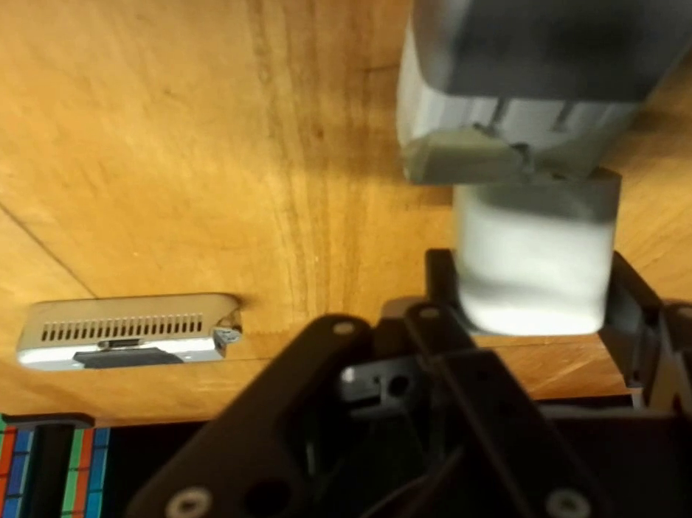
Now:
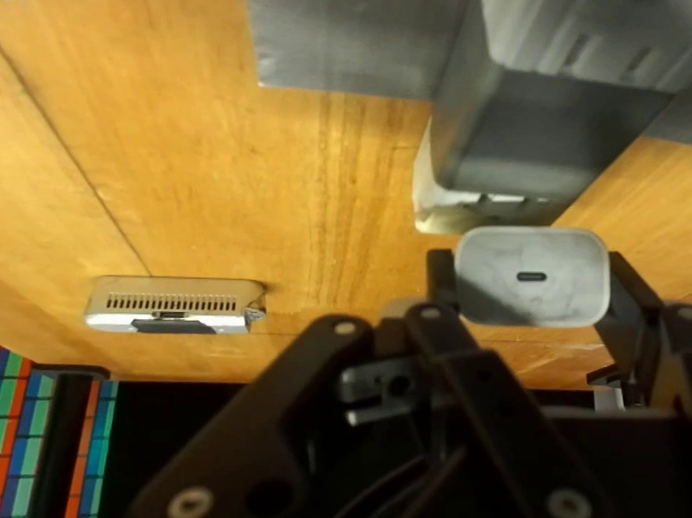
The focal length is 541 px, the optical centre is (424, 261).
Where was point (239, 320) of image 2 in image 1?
[207, 343]
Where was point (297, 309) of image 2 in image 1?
[285, 326]
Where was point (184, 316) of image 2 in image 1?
[139, 343]
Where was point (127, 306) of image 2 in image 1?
[68, 337]
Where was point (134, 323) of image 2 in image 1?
[77, 358]
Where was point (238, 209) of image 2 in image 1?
[176, 193]
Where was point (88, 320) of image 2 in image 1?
[22, 358]
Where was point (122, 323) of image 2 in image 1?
[64, 359]
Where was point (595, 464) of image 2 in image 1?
on the gripper
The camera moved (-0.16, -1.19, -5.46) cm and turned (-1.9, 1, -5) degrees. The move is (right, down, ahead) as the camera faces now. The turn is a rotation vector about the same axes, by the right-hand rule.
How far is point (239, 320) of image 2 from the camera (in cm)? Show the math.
In image 1: (207, 343)
Lens distortion: small
Without the rotation = (207, 343) rotated by (1.9, -1, 5) degrees = (191, 306)
Shift in x = 191 − 239 = -48 px
Pixels from centre = 191 − 424 = -233 px
Depth = (focal length × move right − pixels from centre × move ahead) ÷ shift = (541 × (-0.16) − (-233) × (-5.46)) ÷ (-48) = (-86.56 − 1272.18) ÷ (-48) = -1358.74 ÷ (-48) = 28.3 cm
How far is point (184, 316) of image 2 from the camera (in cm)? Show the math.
In image 1: (139, 343)
Lens distortion: small
Without the rotation = (139, 343) rotated by (1.9, -1, 5) degrees = (123, 300)
Shift in x = 123 − 184 = -61 px
Pixels from centre = 123 − 424 = -301 px
Depth = (focal length × move right − pixels from centre × move ahead) ÷ shift = (541 × (-0.16) − (-301) × (-5.46)) ÷ (-61) = (-86.56 − 1643.46) ÷ (-61) = -1730.02 ÷ (-61) = 28.4 cm
